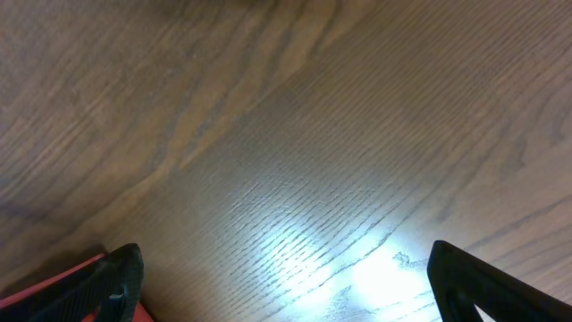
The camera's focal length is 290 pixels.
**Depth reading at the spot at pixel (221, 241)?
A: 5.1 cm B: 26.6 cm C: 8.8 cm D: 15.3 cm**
B

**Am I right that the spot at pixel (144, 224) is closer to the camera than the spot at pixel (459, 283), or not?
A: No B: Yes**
A

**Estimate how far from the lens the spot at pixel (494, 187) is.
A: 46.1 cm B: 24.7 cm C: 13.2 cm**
B

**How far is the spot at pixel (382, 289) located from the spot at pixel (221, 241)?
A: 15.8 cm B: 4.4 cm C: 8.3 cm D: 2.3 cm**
A

